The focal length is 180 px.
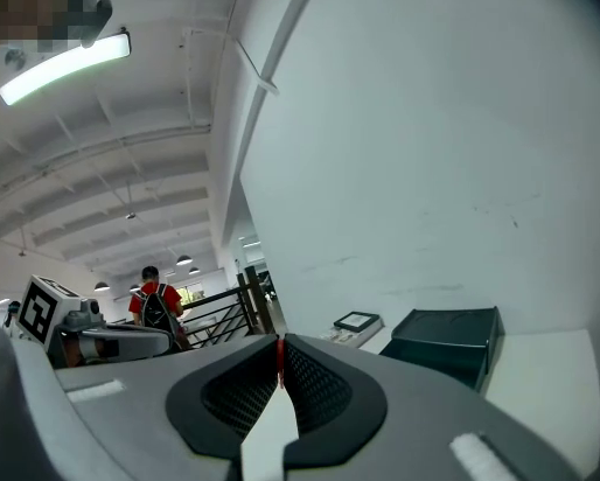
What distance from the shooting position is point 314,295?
98.3 cm

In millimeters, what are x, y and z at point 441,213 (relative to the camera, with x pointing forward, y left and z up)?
(375, -351, 70)

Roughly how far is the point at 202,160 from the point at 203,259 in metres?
2.688

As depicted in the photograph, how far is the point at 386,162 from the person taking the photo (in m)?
0.470

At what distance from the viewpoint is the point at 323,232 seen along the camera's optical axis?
793 mm

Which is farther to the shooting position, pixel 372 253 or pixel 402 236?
pixel 372 253

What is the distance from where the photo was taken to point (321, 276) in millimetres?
878

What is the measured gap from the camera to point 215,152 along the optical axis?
2.245 m

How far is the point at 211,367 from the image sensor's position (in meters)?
0.057

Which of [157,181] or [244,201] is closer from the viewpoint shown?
[244,201]

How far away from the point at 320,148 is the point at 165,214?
453.6 centimetres

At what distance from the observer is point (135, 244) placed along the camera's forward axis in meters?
3.581

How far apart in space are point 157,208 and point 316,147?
13.479ft

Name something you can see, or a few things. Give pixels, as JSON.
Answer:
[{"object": "box", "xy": [448, 341]}]

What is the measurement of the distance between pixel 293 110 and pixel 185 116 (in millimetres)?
2118

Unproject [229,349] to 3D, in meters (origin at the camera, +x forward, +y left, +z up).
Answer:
(0.080, 0.037, -0.059)

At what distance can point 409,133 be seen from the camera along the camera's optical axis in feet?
1.282

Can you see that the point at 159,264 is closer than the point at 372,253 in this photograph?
No
